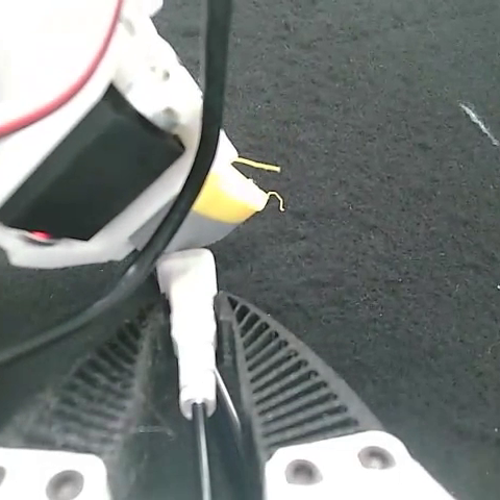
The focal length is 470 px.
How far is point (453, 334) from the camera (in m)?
0.215
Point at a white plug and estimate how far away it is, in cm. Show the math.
Position in the image: (186, 273)
Opposite edges: (183, 252), (211, 414)
Size in pixels = sqrt((211 - 183)^2 + (414 - 252)^2) = 164 px
Physical size: about 4.3 cm
Depth = focal length * physical size / size in pixels = 470 * 4.3 / 164 = 12.3 cm
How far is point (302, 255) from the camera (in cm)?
21.5
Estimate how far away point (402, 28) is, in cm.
32.2
